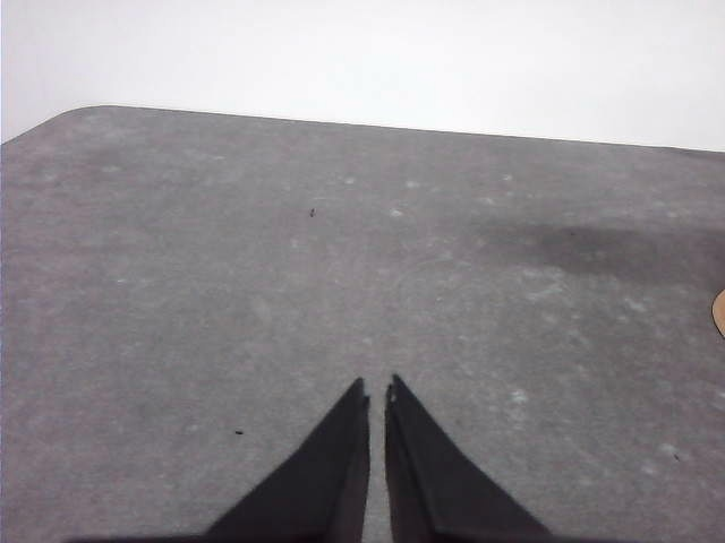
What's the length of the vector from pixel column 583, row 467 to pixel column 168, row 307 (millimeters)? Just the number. 261
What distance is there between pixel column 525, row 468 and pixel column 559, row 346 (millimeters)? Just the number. 104
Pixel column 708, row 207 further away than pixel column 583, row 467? yes
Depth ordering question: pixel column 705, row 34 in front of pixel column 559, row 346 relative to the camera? no
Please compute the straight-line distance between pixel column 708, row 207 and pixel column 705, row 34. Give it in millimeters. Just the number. 245
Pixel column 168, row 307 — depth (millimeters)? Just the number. 335
